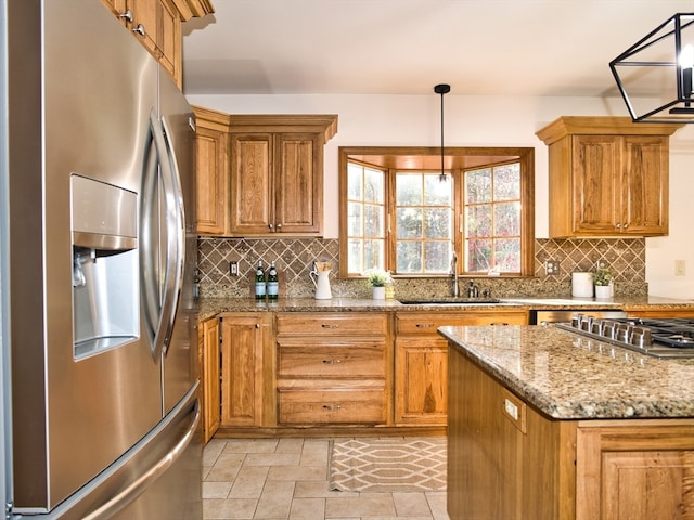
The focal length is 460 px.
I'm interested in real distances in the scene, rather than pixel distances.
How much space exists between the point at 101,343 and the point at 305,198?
2462 millimetres

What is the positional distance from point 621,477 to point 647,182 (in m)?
3.17

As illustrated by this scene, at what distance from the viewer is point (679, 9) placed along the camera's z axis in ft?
8.48

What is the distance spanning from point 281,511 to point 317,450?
2.40ft

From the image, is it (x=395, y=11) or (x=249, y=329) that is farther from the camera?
(x=249, y=329)

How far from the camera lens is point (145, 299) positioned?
3.77 feet

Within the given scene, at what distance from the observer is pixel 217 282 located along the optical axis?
3756mm

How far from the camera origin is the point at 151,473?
1145mm

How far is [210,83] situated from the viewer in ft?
11.7

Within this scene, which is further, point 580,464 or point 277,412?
point 277,412

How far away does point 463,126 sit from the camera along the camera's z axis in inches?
151

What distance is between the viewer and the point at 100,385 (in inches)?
37.6

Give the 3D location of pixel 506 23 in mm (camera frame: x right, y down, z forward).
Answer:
(939, -1390, 2691)

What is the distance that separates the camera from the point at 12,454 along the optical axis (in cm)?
78

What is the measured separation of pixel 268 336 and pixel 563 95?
10.2 feet

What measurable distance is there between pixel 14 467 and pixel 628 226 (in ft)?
12.8

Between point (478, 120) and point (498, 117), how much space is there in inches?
6.6

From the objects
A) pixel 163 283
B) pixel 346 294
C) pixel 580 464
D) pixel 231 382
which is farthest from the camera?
pixel 346 294

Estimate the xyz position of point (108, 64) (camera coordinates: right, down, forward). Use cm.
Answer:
(-53, -43, 101)

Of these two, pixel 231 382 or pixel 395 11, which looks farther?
pixel 231 382

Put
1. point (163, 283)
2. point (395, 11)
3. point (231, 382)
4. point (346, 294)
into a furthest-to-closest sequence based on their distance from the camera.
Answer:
point (346, 294)
point (231, 382)
point (395, 11)
point (163, 283)

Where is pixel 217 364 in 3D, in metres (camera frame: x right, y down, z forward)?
(-0.86, 0.70, 3.06)

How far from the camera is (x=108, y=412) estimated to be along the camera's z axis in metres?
0.98
